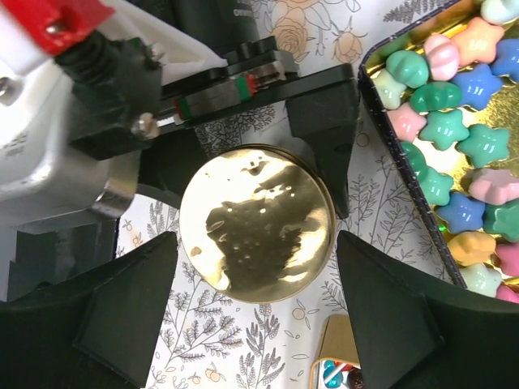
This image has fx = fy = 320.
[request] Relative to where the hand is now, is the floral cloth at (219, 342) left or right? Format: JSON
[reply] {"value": "left"}
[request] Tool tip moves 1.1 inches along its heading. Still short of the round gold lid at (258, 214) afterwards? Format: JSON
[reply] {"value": false}
